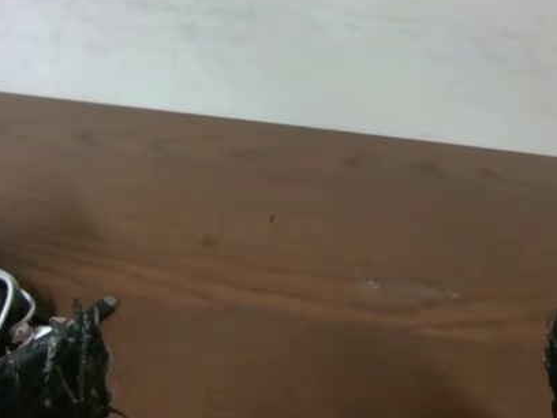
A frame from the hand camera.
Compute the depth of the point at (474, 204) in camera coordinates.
I'd estimate 46.5 cm.
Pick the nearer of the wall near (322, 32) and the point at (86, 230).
It looks like the point at (86, 230) is nearer.
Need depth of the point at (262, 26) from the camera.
Estimated at 55.5 cm.
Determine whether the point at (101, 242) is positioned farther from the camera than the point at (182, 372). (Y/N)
Y.
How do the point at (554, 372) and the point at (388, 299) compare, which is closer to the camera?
The point at (554, 372) is nearer the lens.
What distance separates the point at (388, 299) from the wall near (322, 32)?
Looks like 36.0 cm.
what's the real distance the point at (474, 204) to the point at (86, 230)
I get 38.6 cm.
